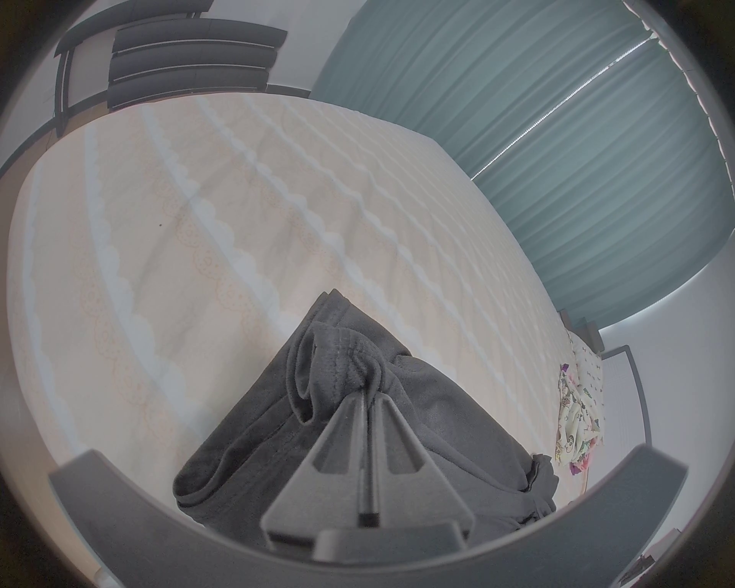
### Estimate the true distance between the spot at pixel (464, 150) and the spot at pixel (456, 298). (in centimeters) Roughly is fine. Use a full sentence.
The actual distance between the spot at pixel (464, 150) and the spot at pixel (456, 298) is close to 149 centimetres.

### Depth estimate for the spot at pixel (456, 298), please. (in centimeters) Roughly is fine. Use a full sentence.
The camera is separated from the spot at pixel (456, 298) by 26 centimetres.

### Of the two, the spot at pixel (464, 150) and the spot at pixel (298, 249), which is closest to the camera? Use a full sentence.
Checking the spot at pixel (464, 150) against the spot at pixel (298, 249), the one with less depth is the spot at pixel (298, 249).

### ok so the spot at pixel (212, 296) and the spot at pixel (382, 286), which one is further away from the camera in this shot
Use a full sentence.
Between the spot at pixel (212, 296) and the spot at pixel (382, 286), the one lying at greater depth is the spot at pixel (382, 286).

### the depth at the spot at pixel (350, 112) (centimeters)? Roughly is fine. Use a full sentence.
The distance from the camera to the spot at pixel (350, 112) is 41 centimetres.

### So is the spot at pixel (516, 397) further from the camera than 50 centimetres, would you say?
no

